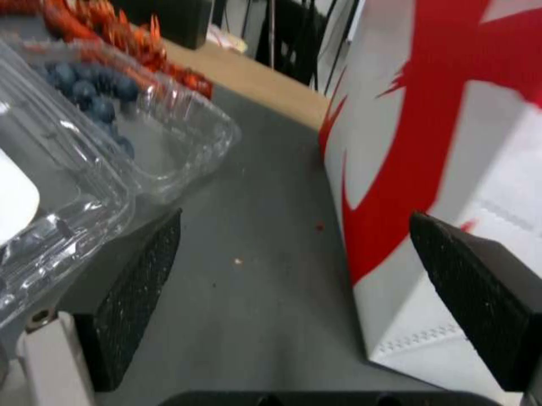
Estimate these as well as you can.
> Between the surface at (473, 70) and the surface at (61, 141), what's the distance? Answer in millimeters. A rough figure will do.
235 mm
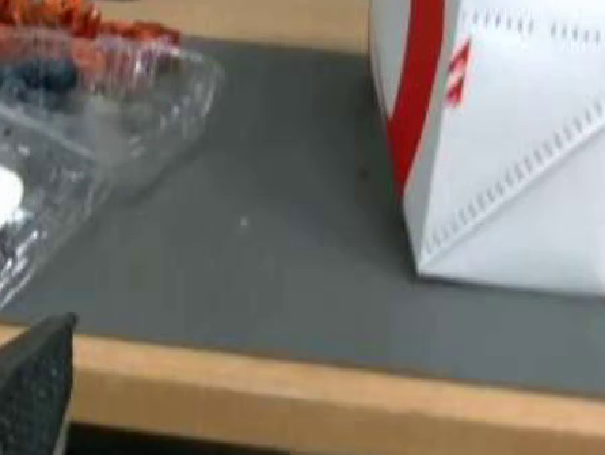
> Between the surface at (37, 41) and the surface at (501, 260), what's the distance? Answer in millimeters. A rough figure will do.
352 mm
